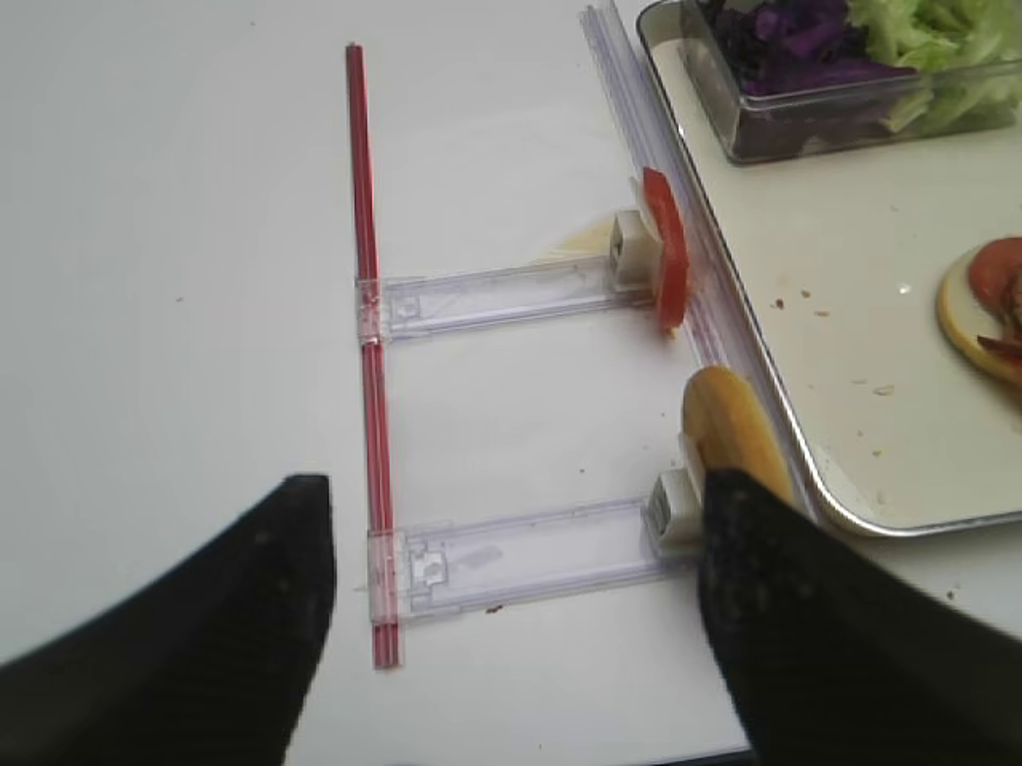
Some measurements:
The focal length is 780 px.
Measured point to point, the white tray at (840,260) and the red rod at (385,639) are 294 mm apart.
